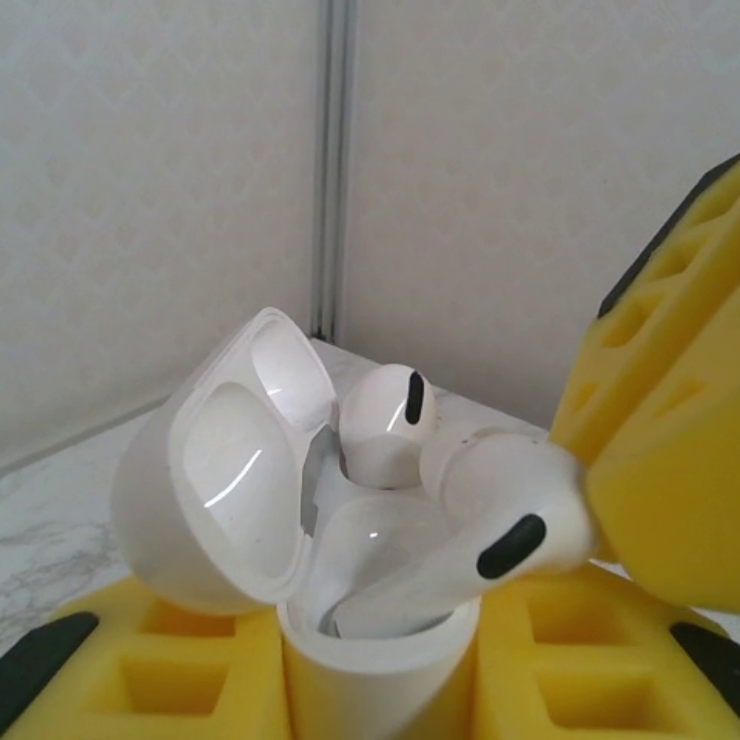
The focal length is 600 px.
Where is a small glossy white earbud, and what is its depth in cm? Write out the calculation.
Position in the image: (389, 409)
Edge pixels: (339, 426), (435, 426)
Size in the image = 435 - 339 = 96 px
Physical size ≈ 1.4 cm
Depth = focal length · physical size / size in the image = 600 · 1.4 / 96 = 8.8 cm
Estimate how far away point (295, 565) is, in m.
0.068
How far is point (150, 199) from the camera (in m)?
0.630
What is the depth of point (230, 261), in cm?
75.5
